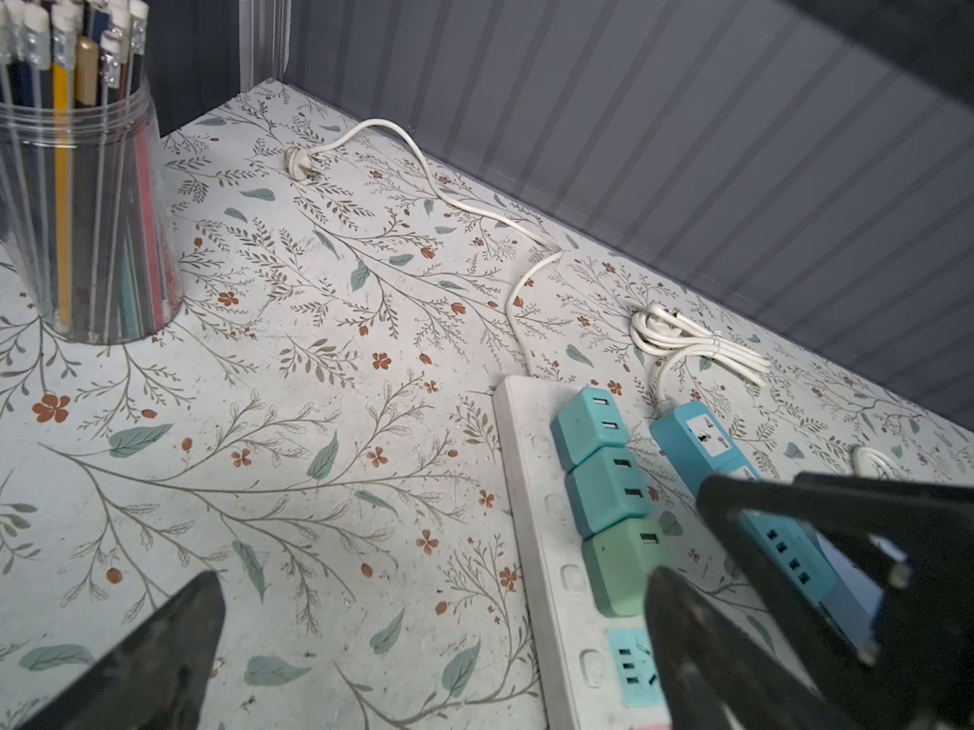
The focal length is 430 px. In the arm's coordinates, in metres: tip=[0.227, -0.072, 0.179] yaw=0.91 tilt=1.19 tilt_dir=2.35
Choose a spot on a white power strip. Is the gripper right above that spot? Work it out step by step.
White power strip: pixel (581, 691)
Going straight down, the gripper lands at: (326, 679)
Offset right in the image: about 0.132 m
Offset up in the image: about -0.005 m
Image right, in the arm's axes = (cos(yaw), sin(yaw)) = (cos(0.91), sin(0.91)) = (0.614, 0.790)
Image up, in the arm's axes = (-sin(yaw), cos(yaw)) = (-0.790, 0.614)
Move = offset right * image right + offset up * image up = 0.132 * (0.614, 0.790) + (-0.005) * (-0.790, 0.614) = (0.085, 0.101) m
Goal = tip + move = (0.227, -0.072) + (0.085, 0.101) = (0.312, 0.029) m
Distance to move = sqrt(0.085^2 + 0.101^2) = 0.132 m
Lined up (within 0.02 m)? 0.132 >= 0.02, so no
